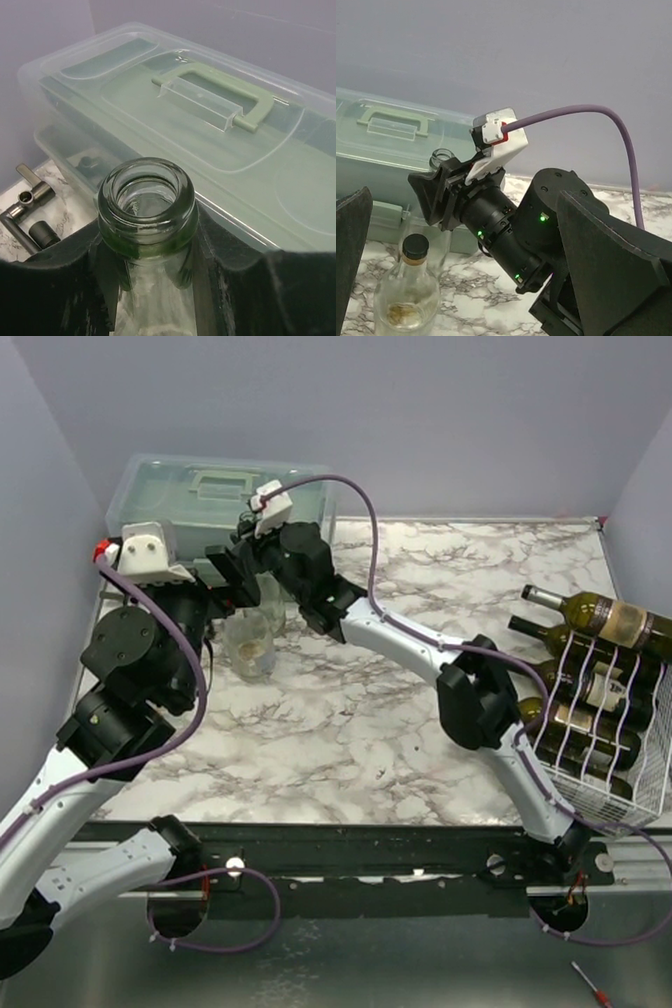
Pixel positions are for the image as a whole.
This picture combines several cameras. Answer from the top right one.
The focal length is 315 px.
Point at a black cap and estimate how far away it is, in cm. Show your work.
Position in the image: (415, 246)
Opposite edges: (402, 246), (428, 246)
Apparent span = 428 - 402 = 26 px
Actual span ~ 2.7 cm
Distance = focal length * actual span / apparent span = 315 * 2.7 / 26 = 32.7 cm
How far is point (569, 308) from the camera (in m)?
0.274
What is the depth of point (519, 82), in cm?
67.8
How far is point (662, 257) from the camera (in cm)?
7.1
